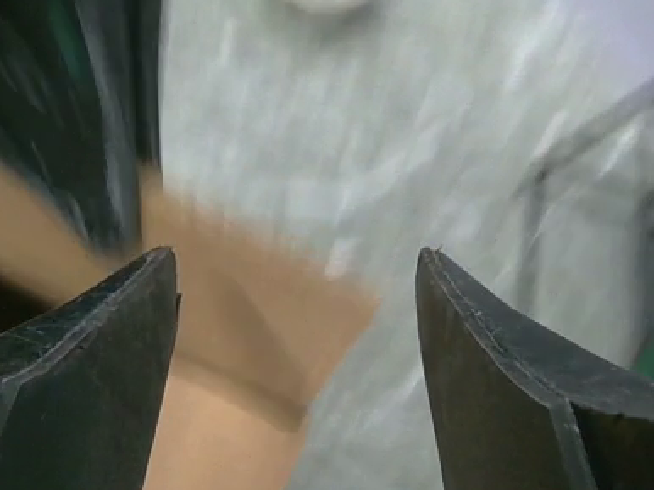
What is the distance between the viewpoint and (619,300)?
1.598 ft

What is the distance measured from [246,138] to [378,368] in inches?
7.06

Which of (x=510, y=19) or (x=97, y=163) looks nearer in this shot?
(x=97, y=163)

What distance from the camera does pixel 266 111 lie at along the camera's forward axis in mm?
470

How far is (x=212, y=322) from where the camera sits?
0.19 meters

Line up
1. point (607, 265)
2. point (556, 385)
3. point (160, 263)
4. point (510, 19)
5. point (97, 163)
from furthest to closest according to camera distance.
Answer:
point (510, 19), point (607, 265), point (97, 163), point (160, 263), point (556, 385)

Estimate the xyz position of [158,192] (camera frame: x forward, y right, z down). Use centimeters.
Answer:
(17.0, -4.3, -1.4)

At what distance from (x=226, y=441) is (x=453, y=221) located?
12.23 inches

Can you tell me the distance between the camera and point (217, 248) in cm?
17.6

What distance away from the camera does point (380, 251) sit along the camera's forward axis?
460 mm

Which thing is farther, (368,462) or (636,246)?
(636,246)

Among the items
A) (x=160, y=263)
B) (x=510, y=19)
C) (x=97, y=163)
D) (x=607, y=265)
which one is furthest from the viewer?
(x=510, y=19)

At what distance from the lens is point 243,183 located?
1.485 ft

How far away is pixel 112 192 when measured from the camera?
6.48 inches

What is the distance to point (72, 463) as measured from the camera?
89mm

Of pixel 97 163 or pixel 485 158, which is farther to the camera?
pixel 485 158

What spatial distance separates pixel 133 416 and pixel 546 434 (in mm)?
75

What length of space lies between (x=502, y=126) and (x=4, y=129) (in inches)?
16.26

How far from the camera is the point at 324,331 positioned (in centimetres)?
18.4

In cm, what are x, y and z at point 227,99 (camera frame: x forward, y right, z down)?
(46.6, -7.1, -10.4)

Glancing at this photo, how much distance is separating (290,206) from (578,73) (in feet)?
0.88

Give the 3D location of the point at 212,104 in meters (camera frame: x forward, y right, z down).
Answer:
(0.463, -0.081, -0.100)

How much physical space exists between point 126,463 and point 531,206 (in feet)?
1.40
